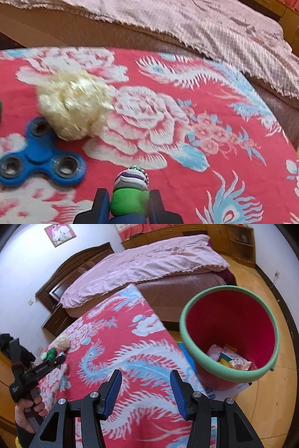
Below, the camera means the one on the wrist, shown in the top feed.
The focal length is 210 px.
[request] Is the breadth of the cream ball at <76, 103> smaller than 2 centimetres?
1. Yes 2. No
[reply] 2
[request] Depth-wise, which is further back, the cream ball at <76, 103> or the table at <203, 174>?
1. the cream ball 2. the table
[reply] 2
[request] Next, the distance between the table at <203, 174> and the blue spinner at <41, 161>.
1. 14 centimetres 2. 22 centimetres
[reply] 1
